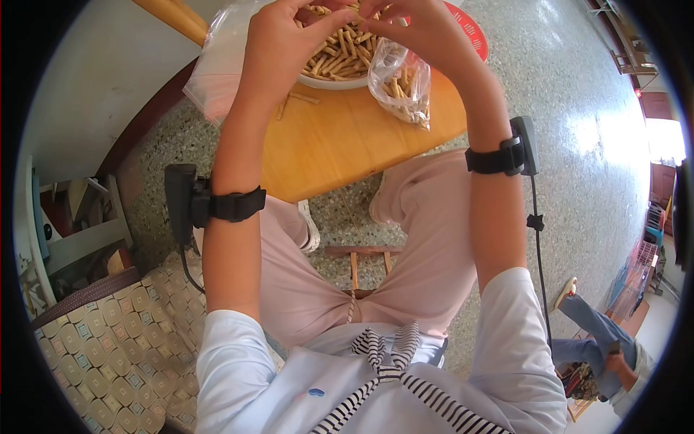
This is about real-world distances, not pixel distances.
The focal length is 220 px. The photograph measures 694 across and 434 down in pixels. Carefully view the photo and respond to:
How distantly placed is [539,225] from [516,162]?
106 millimetres

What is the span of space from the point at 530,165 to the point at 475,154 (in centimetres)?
7.6

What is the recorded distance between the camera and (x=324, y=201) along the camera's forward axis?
0.76m

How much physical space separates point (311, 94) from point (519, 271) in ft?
1.21

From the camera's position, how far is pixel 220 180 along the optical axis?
0.16 m

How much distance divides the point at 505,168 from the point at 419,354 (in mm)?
339

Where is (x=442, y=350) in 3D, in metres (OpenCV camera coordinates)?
(0.191, 0.288, 0.382)

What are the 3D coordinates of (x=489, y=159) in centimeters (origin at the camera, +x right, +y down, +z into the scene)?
(13.6, -5.5, 18.5)

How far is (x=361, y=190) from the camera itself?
0.76 m

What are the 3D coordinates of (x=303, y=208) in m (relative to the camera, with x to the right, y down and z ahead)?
(-0.157, -0.022, 0.693)

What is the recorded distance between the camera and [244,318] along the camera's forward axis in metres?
0.20

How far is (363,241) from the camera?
0.80m

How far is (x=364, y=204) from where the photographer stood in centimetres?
77.1

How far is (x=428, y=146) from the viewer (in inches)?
12.95

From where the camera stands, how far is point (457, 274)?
291 mm

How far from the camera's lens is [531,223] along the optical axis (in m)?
0.22

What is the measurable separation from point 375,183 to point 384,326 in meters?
0.50

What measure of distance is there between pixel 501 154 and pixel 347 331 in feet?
1.15
